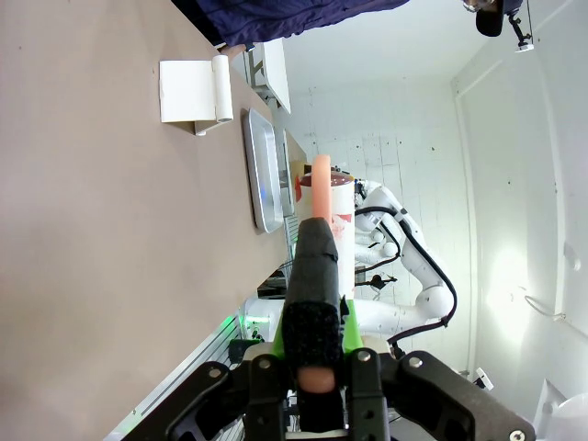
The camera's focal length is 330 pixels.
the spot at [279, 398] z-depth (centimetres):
9.3
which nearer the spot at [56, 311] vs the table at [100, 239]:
spot at [56, 311]
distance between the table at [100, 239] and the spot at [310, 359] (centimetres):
29.2
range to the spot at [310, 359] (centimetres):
10.8
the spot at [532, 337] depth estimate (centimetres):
224.1
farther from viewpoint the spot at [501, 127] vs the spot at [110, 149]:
spot at [501, 127]
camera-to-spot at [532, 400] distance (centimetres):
210.8
